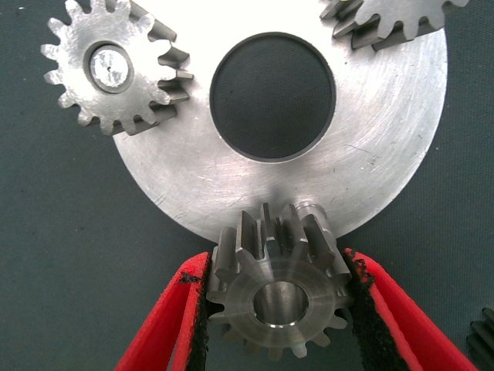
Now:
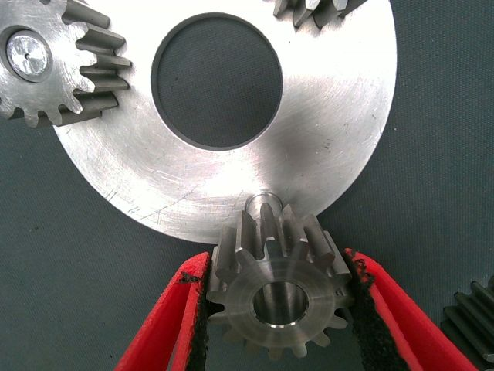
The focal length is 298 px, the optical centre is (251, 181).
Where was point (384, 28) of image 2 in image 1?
[437, 54]
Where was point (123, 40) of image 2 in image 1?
[188, 54]
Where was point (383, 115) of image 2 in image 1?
[429, 135]
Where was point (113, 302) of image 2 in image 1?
[149, 303]
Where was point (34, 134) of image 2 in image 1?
[89, 138]
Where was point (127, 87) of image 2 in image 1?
[187, 98]
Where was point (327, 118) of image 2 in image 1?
[375, 136]
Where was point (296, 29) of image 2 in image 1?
[353, 51]
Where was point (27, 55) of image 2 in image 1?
[109, 68]
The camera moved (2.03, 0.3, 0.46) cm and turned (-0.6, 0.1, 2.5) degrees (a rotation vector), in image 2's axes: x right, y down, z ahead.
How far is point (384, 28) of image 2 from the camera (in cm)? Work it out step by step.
Same point in image 1: (437, 54)
Lens distortion: small
Corrected for the turn = (437, 54) rotated by (0.6, -0.1, -2.5) degrees = (431, 42)
Disparity in x = 431 - 384 = 47 px
Pixels from centre = 431 - 251 = 180 px
Depth = (focal length * move right - pixels from centre * move ahead) / disparity = (298 * 2.03 - 180 * 0.46) / 47 = (604.94 - 82.8) / 47 = 522.14 / 47 = 11.1 cm
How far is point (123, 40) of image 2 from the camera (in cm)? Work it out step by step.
Same point in image 1: (188, 54)
Lens distortion: small
Corrected for the turn = (188, 54) rotated by (0.6, -0.1, -2.5) degrees = (182, 53)
Disparity in x = 182 - 123 = 59 px
Pixels from centre = 182 - 251 = -69 px
Depth = (focal length * move right - pixels from centre * move ahead) / disparity = (298 * 2.03 - (-69) * 0.46) / 59 = (604.94 - (-31.74)) / 59 = 636.68 / 59 = 10.8 cm
